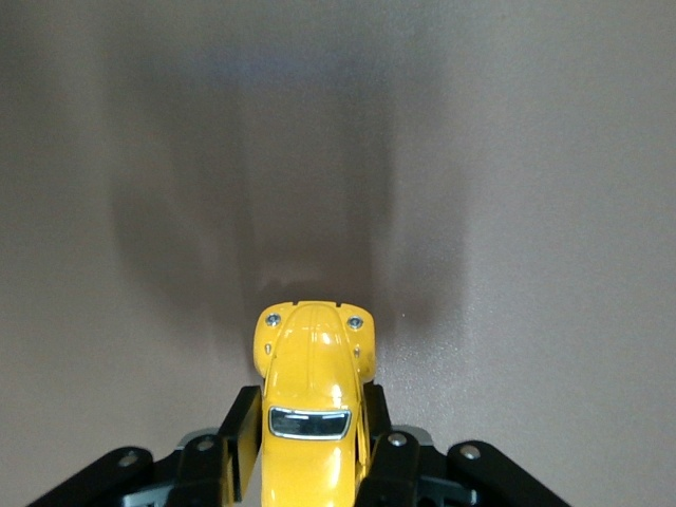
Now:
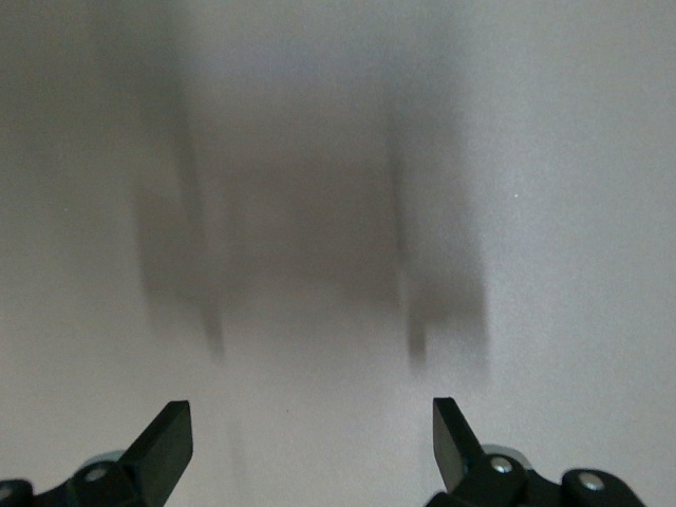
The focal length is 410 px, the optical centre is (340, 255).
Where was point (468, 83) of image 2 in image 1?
out of view
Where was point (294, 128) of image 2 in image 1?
out of view
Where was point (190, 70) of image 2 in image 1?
out of view
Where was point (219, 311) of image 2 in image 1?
out of view
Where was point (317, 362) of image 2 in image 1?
out of view
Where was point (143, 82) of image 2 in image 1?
out of view
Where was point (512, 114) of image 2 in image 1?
out of view
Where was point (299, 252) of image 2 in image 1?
out of view
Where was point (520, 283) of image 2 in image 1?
out of view
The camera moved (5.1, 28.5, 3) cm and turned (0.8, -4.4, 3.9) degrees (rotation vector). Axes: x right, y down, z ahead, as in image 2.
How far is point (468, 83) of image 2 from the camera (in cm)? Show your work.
In image 1: out of view, so can't triangulate
Estimated depth ~ 15.9 cm
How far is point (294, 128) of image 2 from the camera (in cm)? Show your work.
In image 1: out of view, so can't triangulate
Estimated depth ~ 16.9 cm
